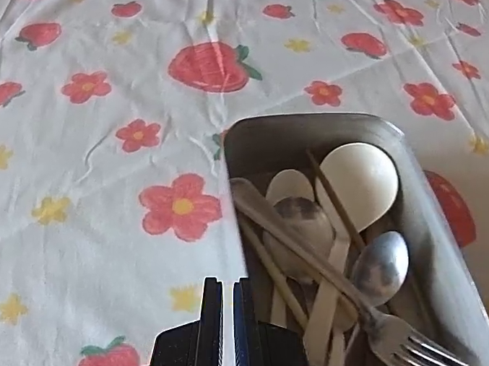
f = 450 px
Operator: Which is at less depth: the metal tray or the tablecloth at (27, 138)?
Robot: The metal tray
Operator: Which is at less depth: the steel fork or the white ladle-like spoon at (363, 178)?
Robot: The steel fork
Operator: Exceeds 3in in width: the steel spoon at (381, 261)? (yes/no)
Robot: No
